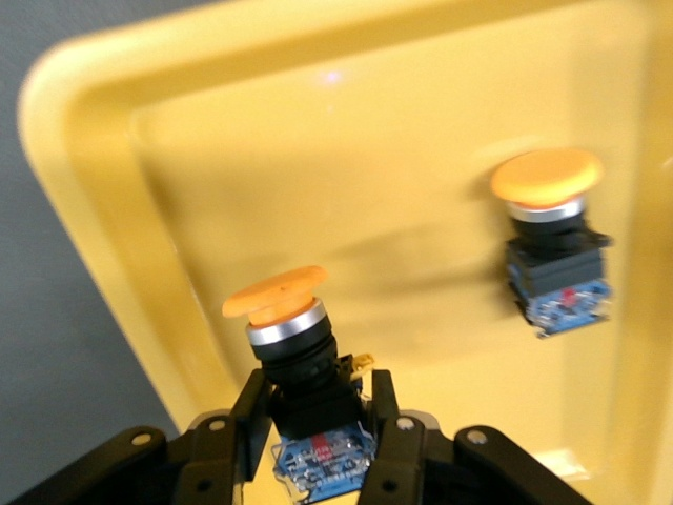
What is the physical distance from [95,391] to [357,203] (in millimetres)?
199

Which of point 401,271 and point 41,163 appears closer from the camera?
point 41,163

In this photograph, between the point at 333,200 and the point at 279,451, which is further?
the point at 333,200

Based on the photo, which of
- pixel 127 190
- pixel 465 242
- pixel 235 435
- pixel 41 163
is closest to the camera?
pixel 235 435

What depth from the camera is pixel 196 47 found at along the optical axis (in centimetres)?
13.6

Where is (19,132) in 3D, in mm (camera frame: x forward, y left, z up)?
(180, 143, 54)

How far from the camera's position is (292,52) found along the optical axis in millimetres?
148

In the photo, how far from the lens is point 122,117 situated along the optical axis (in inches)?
6.46

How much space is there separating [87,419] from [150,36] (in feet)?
0.779

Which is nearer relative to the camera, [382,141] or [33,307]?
[382,141]

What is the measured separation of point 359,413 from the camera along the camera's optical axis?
0.476ft

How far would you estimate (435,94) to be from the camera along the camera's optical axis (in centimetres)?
17.1

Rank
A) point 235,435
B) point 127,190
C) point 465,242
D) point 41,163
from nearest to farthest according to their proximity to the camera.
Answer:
point 235,435
point 41,163
point 127,190
point 465,242

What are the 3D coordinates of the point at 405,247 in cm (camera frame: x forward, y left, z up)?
(20.2, -3.3, 0.3)

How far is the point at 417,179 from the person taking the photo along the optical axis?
18.7 centimetres

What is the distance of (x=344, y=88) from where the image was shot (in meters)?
0.170

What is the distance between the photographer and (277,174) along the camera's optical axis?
0.607 ft

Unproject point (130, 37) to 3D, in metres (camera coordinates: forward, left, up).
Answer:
(0.131, 0.068, 0.070)

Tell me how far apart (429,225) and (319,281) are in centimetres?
6.8

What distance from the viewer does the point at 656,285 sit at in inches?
7.78

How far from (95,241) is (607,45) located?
223mm

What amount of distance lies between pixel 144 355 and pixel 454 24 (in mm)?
193

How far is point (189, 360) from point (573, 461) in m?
0.257
